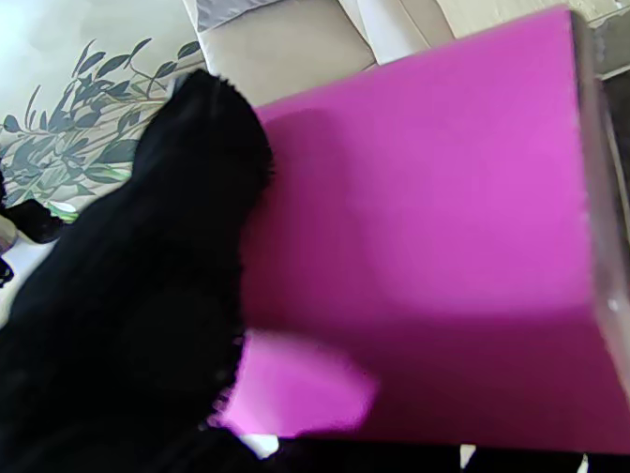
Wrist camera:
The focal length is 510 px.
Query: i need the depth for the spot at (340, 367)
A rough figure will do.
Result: Its depth is about 3 in.
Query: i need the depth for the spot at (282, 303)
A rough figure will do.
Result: Its depth is about 3 in.
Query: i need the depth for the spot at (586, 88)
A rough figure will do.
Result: Its depth is about 3 in.
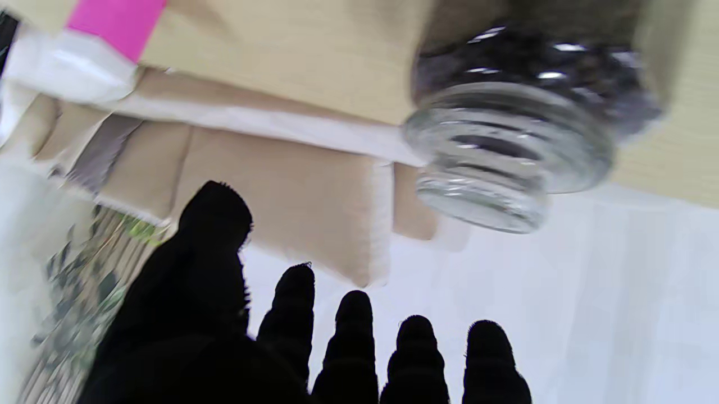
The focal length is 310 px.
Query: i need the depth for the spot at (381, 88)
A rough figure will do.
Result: Its depth is about 17 in.
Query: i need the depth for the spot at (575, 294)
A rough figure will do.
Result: Its depth is about 16 in.
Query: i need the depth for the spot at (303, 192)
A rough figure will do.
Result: Its depth is about 20 in.
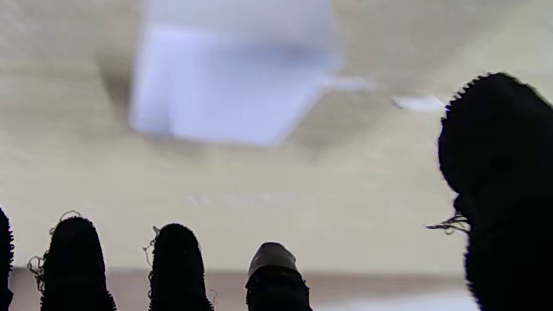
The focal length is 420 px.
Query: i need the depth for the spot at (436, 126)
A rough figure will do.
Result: Its depth is about 9 in.
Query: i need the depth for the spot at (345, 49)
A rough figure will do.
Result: Its depth is about 7 in.
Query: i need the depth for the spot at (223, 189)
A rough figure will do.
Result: Its depth is about 11 in.
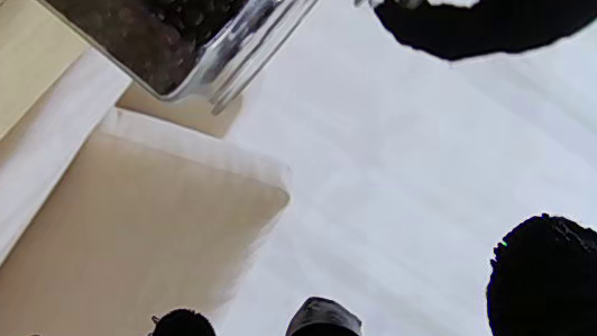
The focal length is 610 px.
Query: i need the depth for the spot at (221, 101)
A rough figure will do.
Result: Its depth is about 12 in.
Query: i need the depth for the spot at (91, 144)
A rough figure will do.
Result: Its depth is about 24 in.
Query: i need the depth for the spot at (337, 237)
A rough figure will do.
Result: Its depth is about 27 in.
